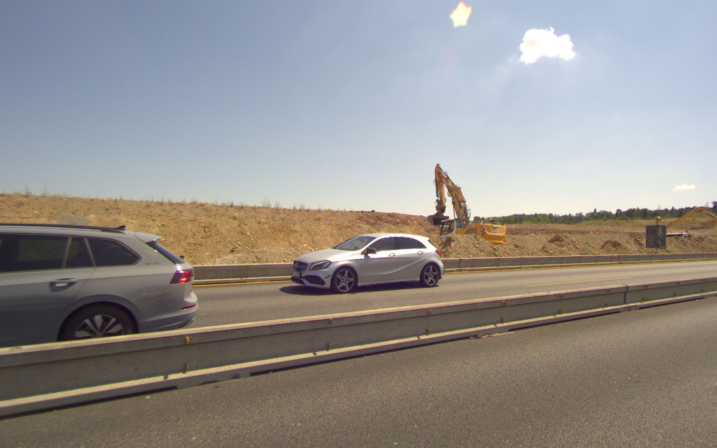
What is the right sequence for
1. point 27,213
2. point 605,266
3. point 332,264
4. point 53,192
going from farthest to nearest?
point 53,192 → point 27,213 → point 605,266 → point 332,264

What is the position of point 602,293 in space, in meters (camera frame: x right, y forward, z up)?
(4.76, 7.46, -1.31)

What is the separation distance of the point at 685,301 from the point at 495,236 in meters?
21.5

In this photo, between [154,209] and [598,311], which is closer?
[598,311]

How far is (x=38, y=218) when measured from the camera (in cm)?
3048

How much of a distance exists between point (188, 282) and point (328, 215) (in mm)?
40930

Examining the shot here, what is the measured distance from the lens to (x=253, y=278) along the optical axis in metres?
5.09

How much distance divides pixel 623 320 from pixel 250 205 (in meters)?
39.1

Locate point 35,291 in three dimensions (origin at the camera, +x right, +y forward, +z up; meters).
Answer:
(-3.22, 3.86, -0.64)

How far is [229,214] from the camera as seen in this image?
3898cm

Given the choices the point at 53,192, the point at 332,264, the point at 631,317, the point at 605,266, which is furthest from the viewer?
the point at 53,192

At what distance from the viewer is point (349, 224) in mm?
44955

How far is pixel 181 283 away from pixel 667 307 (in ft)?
30.3

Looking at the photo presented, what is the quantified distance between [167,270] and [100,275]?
0.66m

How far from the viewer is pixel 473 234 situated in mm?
24430

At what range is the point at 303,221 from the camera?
42403 millimetres

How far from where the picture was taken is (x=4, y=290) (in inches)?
147

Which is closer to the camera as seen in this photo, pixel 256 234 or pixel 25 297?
pixel 25 297

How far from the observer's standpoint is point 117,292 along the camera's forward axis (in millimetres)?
4209

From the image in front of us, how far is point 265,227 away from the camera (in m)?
39.0

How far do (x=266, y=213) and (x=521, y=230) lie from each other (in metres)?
40.7

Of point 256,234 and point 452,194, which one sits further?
point 256,234

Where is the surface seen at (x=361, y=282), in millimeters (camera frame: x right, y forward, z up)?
(84, 9580, -1399)
